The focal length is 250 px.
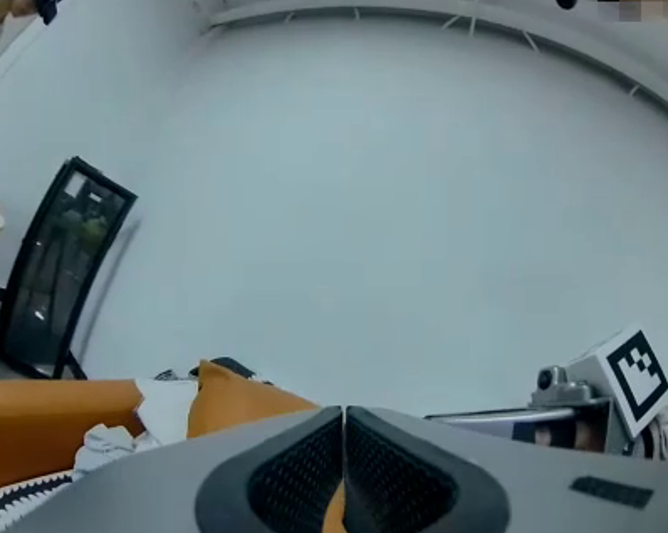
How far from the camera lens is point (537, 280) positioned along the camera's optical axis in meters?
0.66

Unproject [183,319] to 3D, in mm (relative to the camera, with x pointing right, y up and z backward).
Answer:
(-576, -196, -880)

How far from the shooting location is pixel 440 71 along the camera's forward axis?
1030 millimetres

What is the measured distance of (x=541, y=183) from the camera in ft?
2.45

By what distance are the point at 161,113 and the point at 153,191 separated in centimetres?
81.7

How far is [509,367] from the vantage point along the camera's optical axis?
598mm

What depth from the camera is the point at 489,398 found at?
584 millimetres

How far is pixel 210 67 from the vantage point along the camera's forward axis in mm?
1555

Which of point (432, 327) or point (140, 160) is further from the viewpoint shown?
point (140, 160)

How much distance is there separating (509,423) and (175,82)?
259.5 centimetres

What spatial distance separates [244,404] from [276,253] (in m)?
0.55

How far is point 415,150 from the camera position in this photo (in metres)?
0.90

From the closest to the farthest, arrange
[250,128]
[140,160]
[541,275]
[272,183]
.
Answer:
[541,275], [272,183], [250,128], [140,160]

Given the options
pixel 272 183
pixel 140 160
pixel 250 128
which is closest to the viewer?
pixel 272 183

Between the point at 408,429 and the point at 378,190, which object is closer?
the point at 408,429

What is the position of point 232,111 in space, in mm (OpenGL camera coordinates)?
(-559, 860, -1243)

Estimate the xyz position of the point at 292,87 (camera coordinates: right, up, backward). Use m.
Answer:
(-0.220, 0.945, -1.191)

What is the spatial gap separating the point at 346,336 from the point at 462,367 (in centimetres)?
34.9

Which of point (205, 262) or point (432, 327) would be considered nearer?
point (432, 327)

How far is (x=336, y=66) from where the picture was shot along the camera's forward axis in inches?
46.67

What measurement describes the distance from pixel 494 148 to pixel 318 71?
0.99 metres

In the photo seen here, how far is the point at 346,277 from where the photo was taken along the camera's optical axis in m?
0.79

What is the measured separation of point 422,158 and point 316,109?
562 mm
